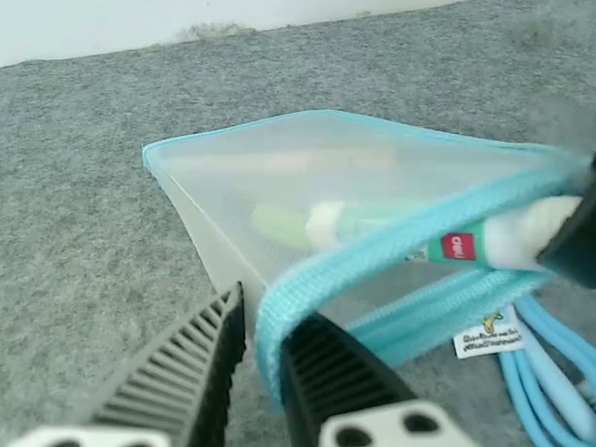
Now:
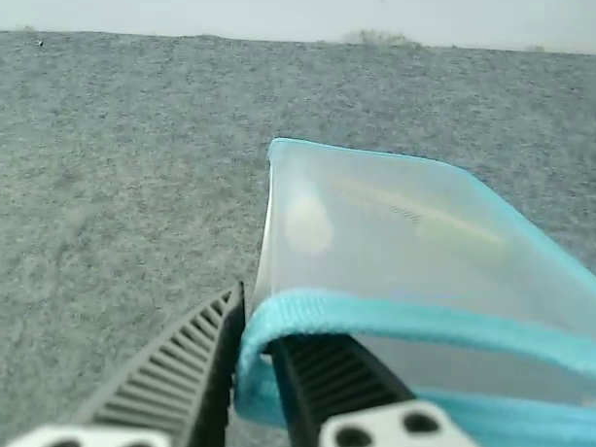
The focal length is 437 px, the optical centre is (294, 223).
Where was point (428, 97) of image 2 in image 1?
[269, 79]
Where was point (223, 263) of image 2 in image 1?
[71, 296]
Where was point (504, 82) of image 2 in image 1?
[339, 50]
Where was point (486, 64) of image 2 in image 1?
[321, 37]
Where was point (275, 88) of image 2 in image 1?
[112, 101]
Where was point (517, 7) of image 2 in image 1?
out of view
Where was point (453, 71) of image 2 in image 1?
[290, 49]
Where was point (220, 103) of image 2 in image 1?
[50, 128]
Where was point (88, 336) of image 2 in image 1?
out of view
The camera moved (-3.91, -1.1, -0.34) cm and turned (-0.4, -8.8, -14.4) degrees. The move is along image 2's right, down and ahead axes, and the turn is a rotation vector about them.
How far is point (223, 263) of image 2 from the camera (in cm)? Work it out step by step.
Match in image 1: (71, 296)
Lens distortion: small
With the camera's turn undone = (71, 296) rotated by (0.4, 8.8, 14.4) degrees = (140, 242)
Parallax in x = 140 - 223 = -83 px
Pixels from centre = 140 - 294 = -154 px
Depth = (focal length * move right - pixels from centre * move ahead) / parallax = (437 * (-3.91) - (-154) * (-0.34)) / (-83) = (-1708.67 - 52.36) / (-83) = -1761.03 / (-83) = 21.2 cm
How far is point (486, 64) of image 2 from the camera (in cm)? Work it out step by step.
Match in image 1: (321, 37)
Lens distortion: small
With the camera's turn undone = (321, 37) rotated by (0.4, 8.8, 14.4) degrees = (437, 49)
Parallax in x = 437 - 486 = -49 px
Pixels from centre = 437 - 294 = 143 px
Depth = (focal length * move right - pixels from centre * move ahead) / parallax = (437 * (-3.91) - 143 * (-0.34)) / (-49) = (-1708.67 - (-48.62)) / (-49) = -1660.05 / (-49) = 33.9 cm
